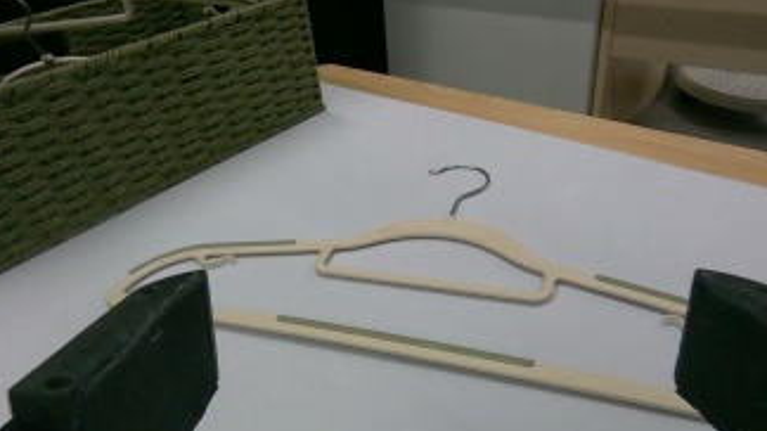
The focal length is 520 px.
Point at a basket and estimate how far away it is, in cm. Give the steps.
Location: (36, 157)
Endpoints: (70, 65), (139, 202)
Span in the image = √((139 − 70)² + (202 − 65)²) = 153 px
Physical span ≈ 11.6 cm
Distance from the camera = focal length × physical span / span in the image = 520 × 11.6 / 153 = 39.4 cm
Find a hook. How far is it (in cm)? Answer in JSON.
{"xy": [436, 171], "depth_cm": 43.0}
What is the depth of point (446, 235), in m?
0.357
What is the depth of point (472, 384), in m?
0.260
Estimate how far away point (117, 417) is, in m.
0.065
